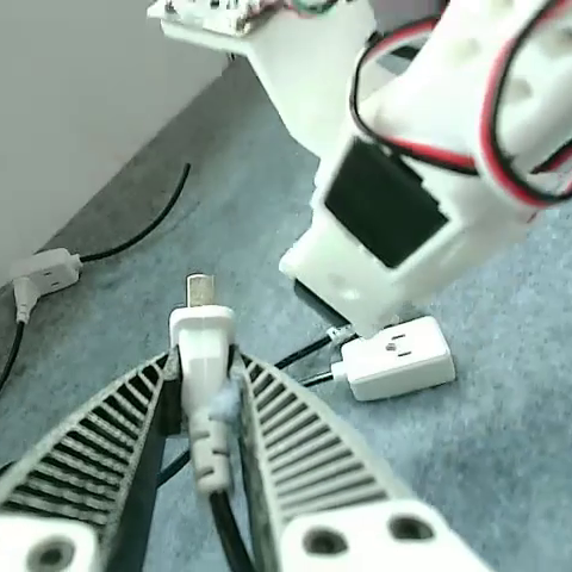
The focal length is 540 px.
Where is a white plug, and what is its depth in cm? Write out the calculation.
Location: (405, 358)
Endpoints: (335, 378), (447, 346)
Span in the image = sqrt((447 - 335)^2 + (378 - 346)^2) = 116 px
Physical span ≈ 5.6 cm
Depth = focal length * physical span / span in the image = 540 * 5.6 / 116 = 26.1 cm
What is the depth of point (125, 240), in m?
0.453
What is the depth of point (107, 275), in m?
0.427
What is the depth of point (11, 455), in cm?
33.2
